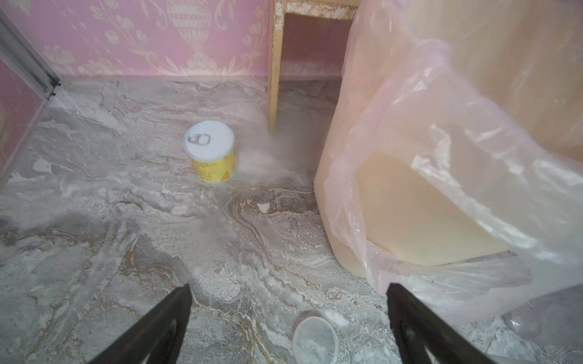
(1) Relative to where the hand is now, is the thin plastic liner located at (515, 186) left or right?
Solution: Right
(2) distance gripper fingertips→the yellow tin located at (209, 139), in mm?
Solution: Approximately 275 mm
